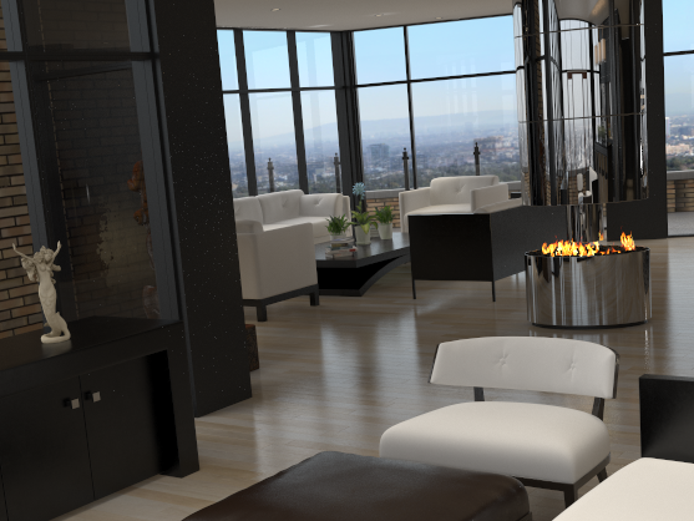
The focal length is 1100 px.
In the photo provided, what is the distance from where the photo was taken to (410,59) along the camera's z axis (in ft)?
46.7

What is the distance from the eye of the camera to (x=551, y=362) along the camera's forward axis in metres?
4.39

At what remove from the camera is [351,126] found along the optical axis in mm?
14397

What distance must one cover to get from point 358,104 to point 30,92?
938 cm

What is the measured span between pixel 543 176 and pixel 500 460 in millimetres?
4233

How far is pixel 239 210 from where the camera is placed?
1220 centimetres

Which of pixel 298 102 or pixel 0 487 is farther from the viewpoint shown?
pixel 298 102

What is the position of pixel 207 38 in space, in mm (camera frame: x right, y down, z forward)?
(-791, -1253, 6297)

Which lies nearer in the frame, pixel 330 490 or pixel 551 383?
pixel 330 490

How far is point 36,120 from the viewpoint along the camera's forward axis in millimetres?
5368

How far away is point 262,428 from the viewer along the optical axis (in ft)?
19.4

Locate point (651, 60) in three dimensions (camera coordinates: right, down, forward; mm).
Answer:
(3342, -2190, 12346)

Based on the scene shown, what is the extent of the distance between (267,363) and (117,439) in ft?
8.82

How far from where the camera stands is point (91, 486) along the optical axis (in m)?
4.80

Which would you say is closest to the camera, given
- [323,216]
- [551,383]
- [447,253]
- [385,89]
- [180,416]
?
[551,383]

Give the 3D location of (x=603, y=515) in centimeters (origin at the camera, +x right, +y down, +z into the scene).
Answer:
(68, 68, 290)

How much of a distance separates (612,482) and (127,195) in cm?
354

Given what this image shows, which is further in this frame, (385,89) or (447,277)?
(385,89)

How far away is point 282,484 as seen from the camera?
346 centimetres

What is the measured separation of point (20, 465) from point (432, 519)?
2.10m

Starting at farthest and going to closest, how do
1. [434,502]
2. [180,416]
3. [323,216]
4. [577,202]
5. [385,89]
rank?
[385,89] → [323,216] → [577,202] → [180,416] → [434,502]

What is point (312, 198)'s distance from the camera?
1295 cm

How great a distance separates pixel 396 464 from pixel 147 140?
121 inches
